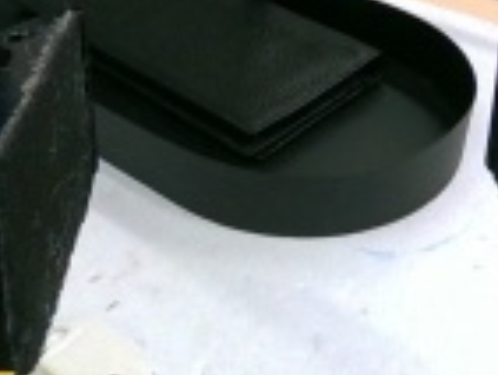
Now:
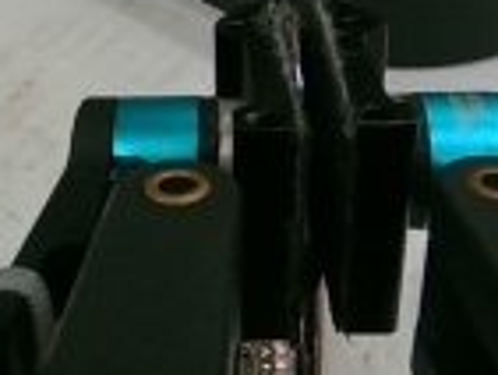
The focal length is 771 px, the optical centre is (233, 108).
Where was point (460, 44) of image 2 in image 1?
[332, 216]
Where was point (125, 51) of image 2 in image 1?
hidden
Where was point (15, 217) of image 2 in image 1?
out of view
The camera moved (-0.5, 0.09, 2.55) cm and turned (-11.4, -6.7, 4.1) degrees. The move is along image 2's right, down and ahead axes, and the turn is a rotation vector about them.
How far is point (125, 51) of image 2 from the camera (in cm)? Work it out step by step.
In image 1: hidden, so can't triangulate
Estimated depth ≈ 29.2 cm
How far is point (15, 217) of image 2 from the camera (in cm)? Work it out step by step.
In image 1: out of view, so can't triangulate
Estimated depth ≈ 24.0 cm
